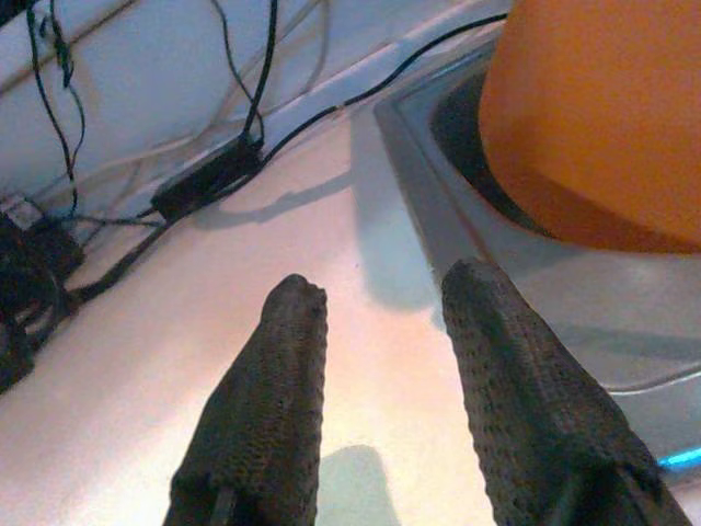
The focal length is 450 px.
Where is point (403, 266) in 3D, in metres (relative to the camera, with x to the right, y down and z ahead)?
(0.024, -0.001, 0.214)

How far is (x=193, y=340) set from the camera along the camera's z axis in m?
0.264

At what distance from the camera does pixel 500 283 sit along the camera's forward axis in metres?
0.083

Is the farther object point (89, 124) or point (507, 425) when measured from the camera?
point (89, 124)

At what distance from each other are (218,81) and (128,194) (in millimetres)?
181

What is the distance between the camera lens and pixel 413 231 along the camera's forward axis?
23.3cm

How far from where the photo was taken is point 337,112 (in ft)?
1.559

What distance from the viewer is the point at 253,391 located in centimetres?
6.4

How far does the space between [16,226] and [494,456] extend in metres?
0.571

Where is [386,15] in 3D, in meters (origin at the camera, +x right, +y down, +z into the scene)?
(0.033, -0.267, 0.454)

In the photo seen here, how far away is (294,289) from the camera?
92 mm

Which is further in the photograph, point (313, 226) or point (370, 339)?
point (313, 226)

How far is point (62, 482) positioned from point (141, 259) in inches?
9.93

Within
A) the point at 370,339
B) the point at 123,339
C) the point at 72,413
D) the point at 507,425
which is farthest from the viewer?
the point at 123,339

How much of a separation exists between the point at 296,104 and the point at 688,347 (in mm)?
452

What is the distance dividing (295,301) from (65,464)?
0.222 metres

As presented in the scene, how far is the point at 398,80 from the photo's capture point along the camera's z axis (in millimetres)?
468

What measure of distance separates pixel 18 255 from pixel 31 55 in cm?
20.5

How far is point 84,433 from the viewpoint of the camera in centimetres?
24.3

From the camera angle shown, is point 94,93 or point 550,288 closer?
point 550,288

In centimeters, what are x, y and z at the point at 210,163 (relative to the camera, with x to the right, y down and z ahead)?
(-15.5, -11.5, 47.0)

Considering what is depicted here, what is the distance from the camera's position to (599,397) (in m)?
0.061

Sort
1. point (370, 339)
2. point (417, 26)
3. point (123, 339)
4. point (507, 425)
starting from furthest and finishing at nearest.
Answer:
point (417, 26), point (123, 339), point (370, 339), point (507, 425)
